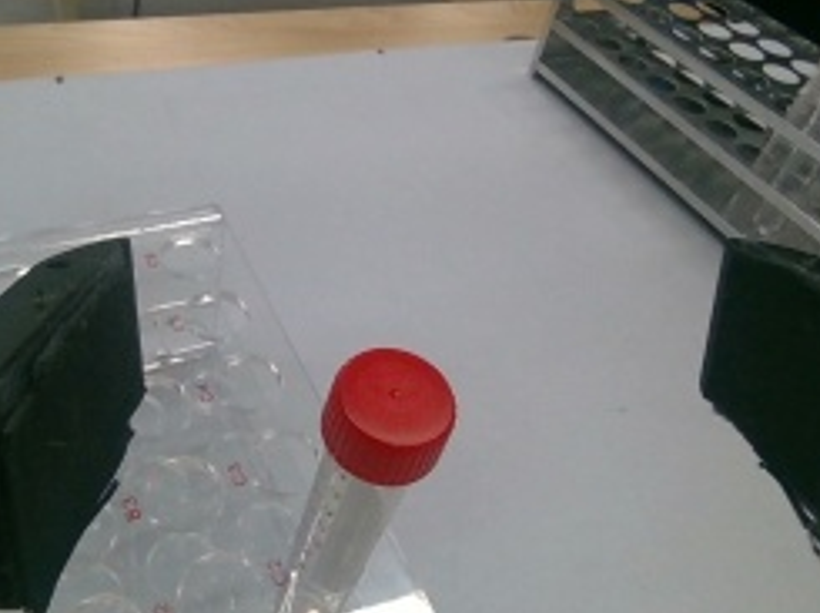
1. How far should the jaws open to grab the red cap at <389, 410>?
0.020 m.
